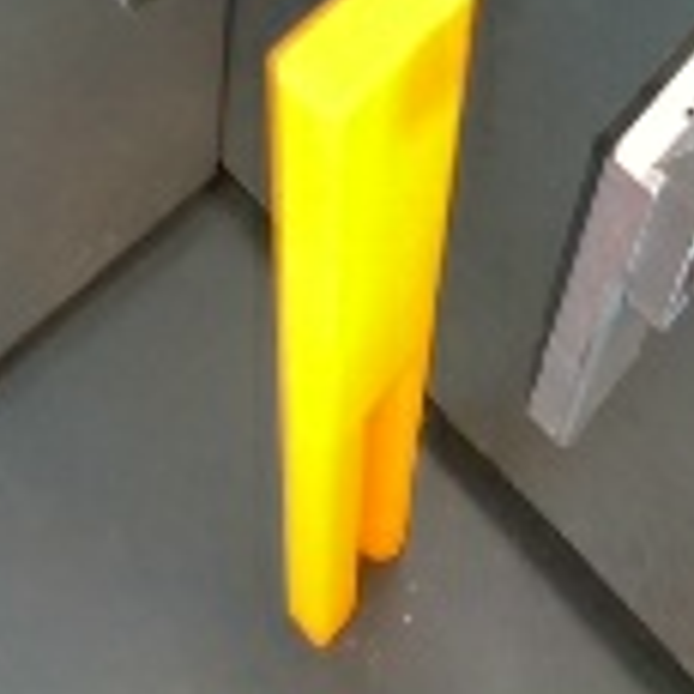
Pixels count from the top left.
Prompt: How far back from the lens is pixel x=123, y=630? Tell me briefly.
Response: 26.4 centimeters or so.

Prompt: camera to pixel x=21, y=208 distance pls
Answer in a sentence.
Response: Its depth is about 29.6 centimeters.

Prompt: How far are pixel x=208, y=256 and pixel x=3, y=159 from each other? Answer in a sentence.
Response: It's about 7.3 centimeters.

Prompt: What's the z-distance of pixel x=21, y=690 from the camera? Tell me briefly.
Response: 25.5 centimeters or so.

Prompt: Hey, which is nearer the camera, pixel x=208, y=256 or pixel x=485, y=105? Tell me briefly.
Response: Pixel x=485, y=105, by the look of it.

